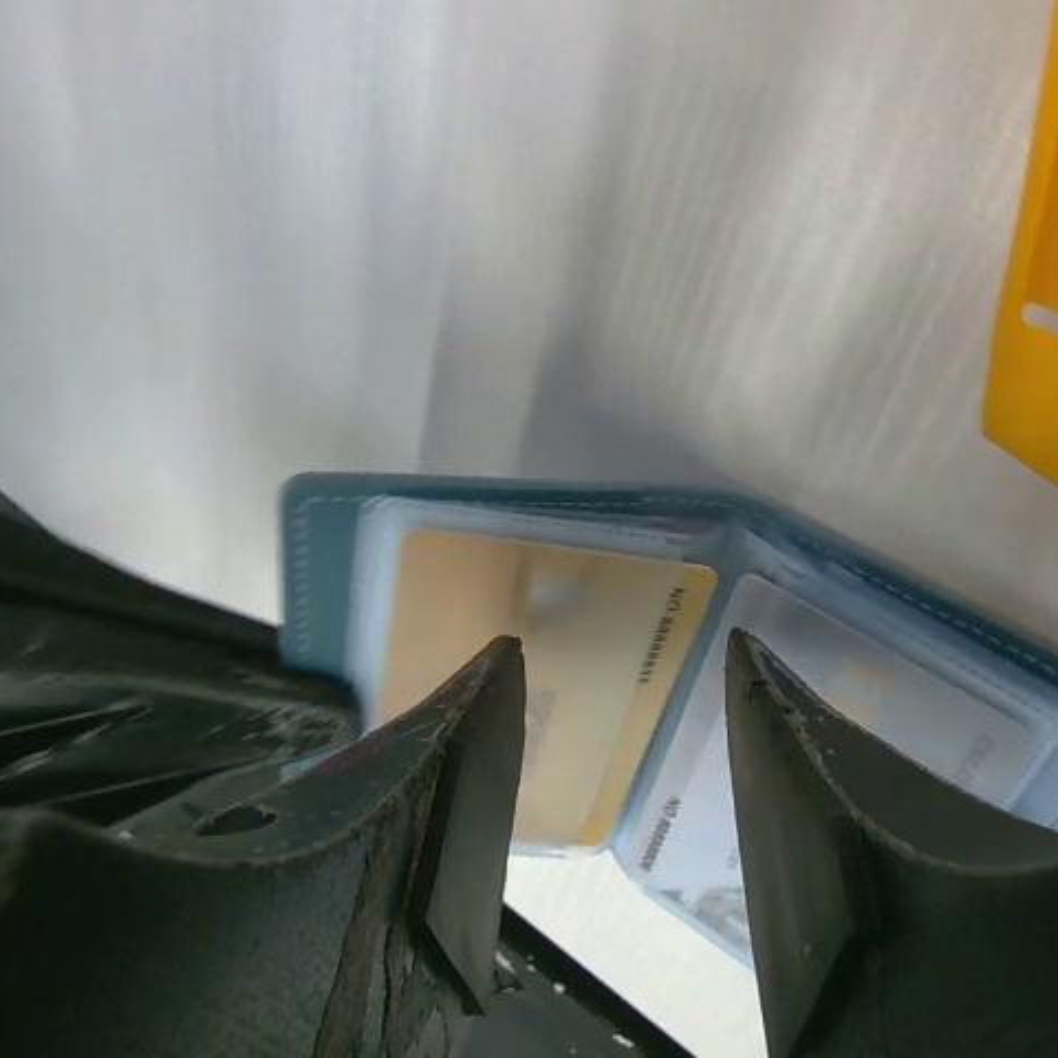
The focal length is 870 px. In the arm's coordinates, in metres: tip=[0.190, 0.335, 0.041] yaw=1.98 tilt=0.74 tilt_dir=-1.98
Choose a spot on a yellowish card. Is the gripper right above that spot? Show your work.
Yellowish card: pixel (607, 622)
Where the gripper would land: (659, 629)
Offset right in the image: about -0.007 m
Offset up in the image: about 0.001 m
Image right, in the arm's axes = (cos(yaw), sin(yaw)) = (cos(1.98), sin(1.98)) = (-0.398, 0.917)
Image up, in the arm's axes = (-sin(yaw), cos(yaw)) = (-0.917, -0.398)
Move = offset right * image right + offset up * image up = -0.007 * (-0.398, 0.917) + 0.001 * (-0.917, -0.398) = (0.002, -0.007) m
New position = tip + move = (0.190, 0.335) + (0.002, -0.007) = (0.192, 0.328) m
Distance to move = sqrt(0.002^2 + (-0.007)^2) = 0.007 m
Lined up (within 0.02 m)? 0.007 < 0.02, so yes
